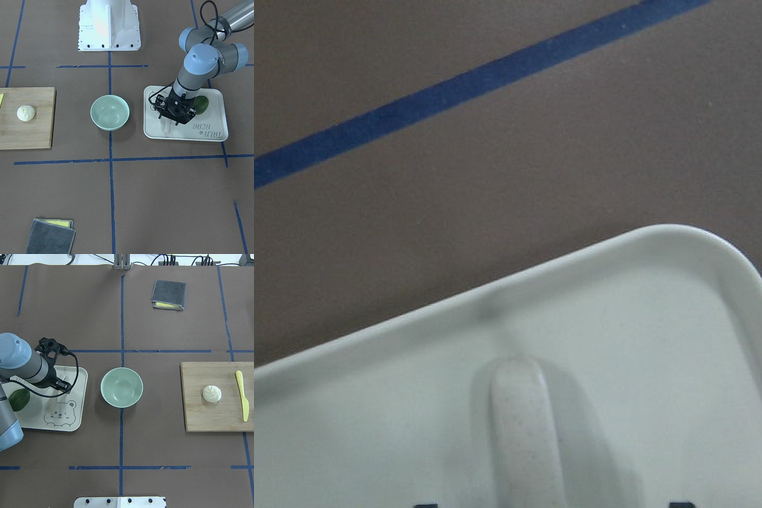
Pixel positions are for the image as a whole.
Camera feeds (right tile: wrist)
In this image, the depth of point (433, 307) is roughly 6.1 inches.
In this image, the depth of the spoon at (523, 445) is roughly 6.3 inches.
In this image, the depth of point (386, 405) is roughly 6.2 inches.
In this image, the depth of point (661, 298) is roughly 6.5 inches.
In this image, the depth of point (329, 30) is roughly 6.8 inches.
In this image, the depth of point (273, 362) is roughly 6.0 inches.
